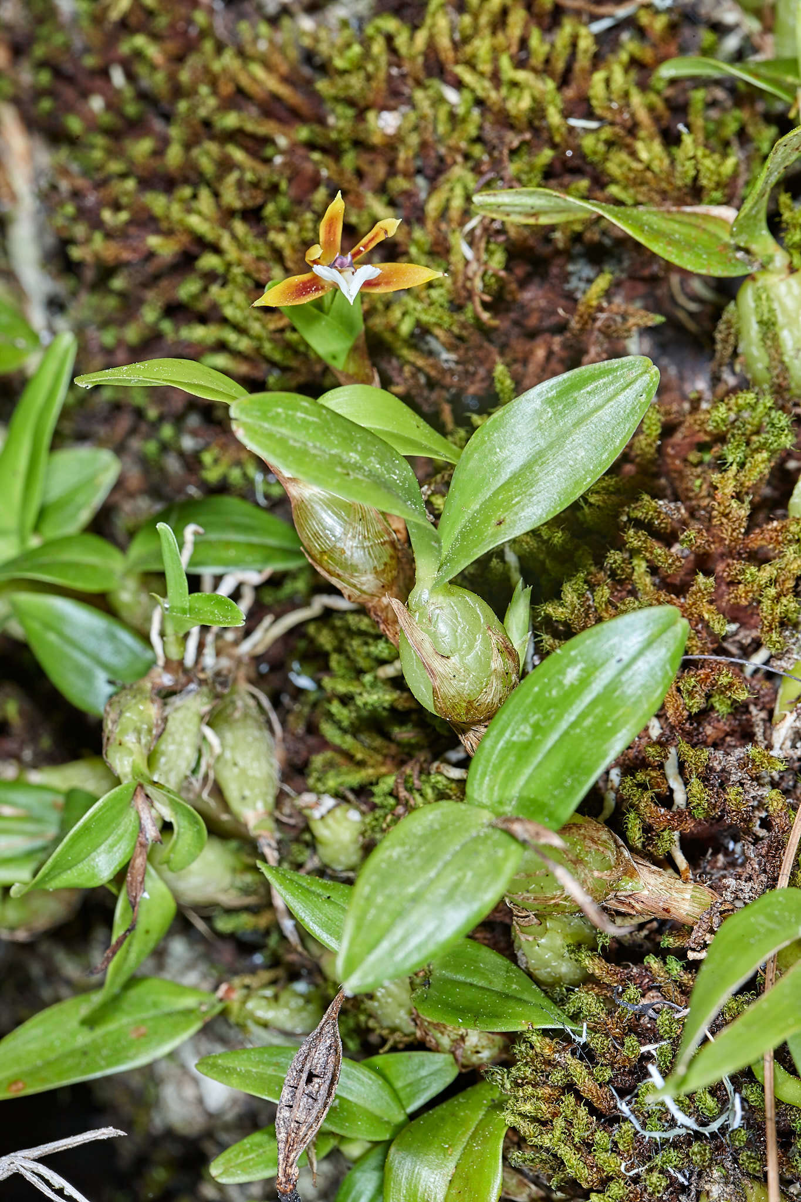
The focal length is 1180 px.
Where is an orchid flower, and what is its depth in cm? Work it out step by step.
Location: (346, 264)
Edges: (254, 303), (440, 272)
Span in pixels = √((440 − 254)² + (303 − 272)²) = 189 px
True span ≈ 2.2 cm
Distance from the camera = focal length × true span / span in pixels = 1180 × 2.2 / 189 = 13.7 cm
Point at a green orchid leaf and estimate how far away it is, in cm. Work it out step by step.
Location: (641, 223)
Edges: (476, 195), (752, 264)
Span in pixels = √((752 − 476)² + (264 − 195)²) = 284 px
True span ≈ 3.7 cm
Distance from the camera = focal length × true span / span in pixels = 1180 × 3.7 / 284 = 15.4 cm
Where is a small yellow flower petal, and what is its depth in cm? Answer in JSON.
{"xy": [399, 278], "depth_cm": 14.1}
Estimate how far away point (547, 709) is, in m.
0.120
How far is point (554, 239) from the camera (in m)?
0.176
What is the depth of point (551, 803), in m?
0.118
